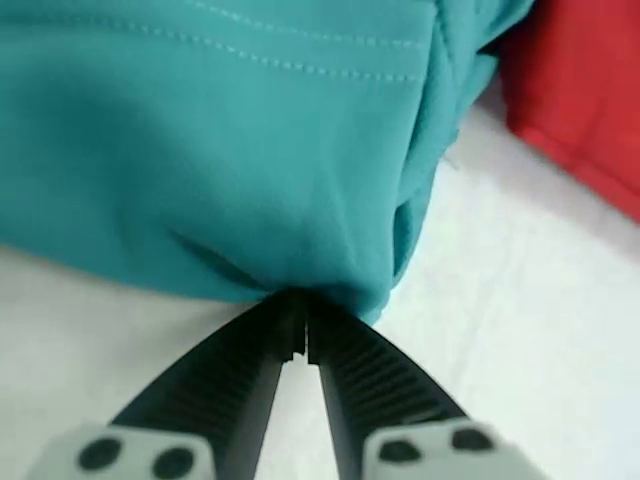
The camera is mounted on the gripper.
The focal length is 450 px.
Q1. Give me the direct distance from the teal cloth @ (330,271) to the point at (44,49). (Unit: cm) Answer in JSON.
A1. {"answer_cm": 8.2}

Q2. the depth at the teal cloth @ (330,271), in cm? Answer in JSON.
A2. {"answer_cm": 11.1}

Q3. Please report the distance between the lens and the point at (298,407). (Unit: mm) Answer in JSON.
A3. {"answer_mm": 126}

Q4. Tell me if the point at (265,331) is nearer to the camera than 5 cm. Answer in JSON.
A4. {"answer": false}

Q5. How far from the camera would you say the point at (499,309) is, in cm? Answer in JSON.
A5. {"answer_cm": 13.1}

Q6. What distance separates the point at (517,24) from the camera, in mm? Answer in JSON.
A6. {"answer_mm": 102}

